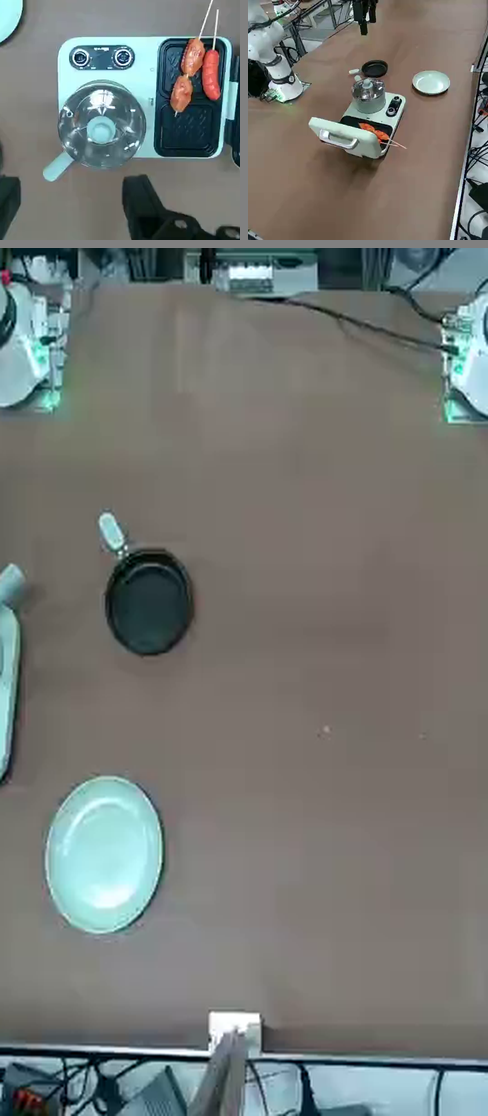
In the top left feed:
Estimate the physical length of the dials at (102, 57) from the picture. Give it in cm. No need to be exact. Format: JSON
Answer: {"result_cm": 13}
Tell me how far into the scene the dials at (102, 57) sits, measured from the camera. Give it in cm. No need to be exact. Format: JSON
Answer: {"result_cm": 50}
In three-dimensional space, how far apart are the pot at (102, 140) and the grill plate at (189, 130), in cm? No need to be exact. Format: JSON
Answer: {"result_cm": 23}
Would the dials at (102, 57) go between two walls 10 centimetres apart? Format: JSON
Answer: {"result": true}
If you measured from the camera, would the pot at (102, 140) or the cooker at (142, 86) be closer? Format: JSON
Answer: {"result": "pot"}
